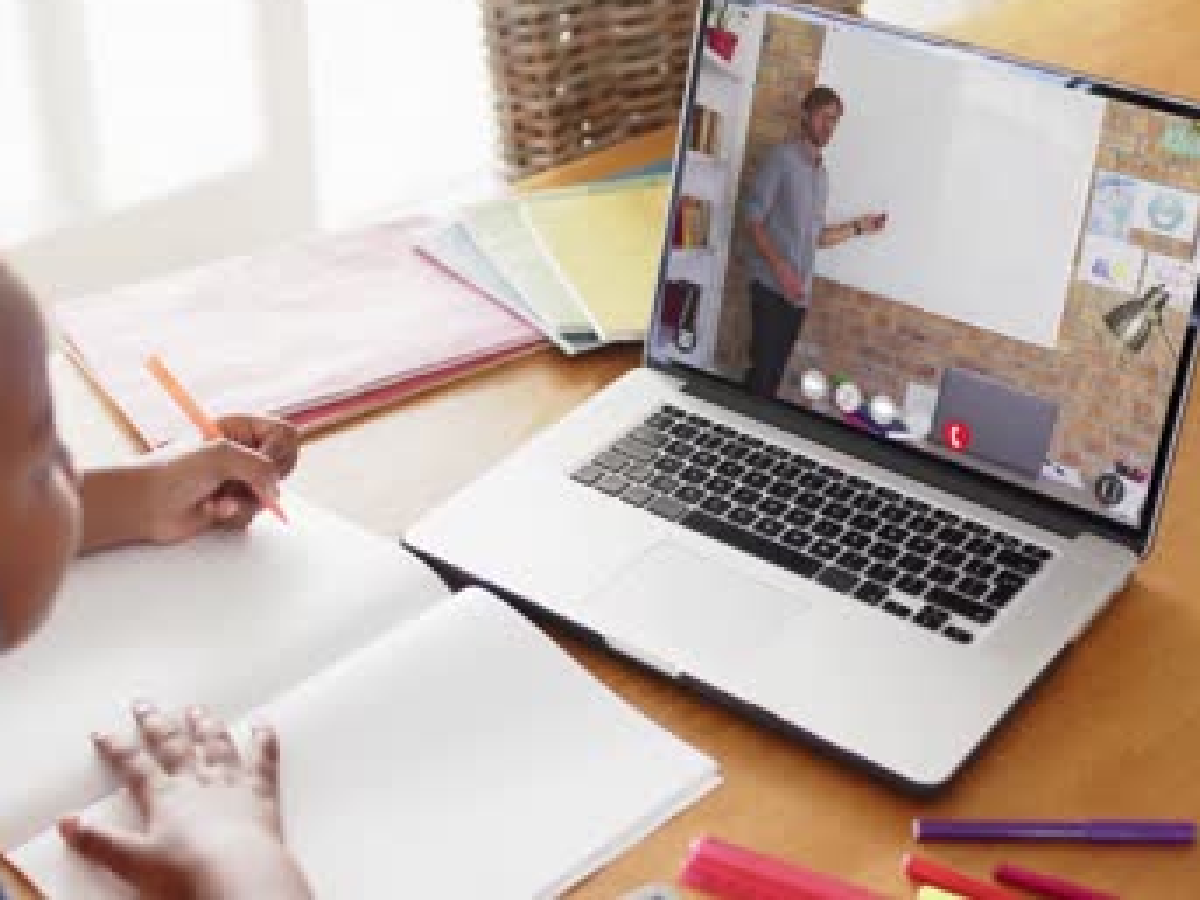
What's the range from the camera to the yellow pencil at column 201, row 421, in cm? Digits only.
173.1
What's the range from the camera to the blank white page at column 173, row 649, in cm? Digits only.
156.3
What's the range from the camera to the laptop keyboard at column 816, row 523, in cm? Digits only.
164.5
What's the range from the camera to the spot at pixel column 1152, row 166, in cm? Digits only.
156.7
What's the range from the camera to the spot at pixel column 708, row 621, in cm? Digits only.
158.2
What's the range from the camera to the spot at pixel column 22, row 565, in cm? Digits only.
125.7
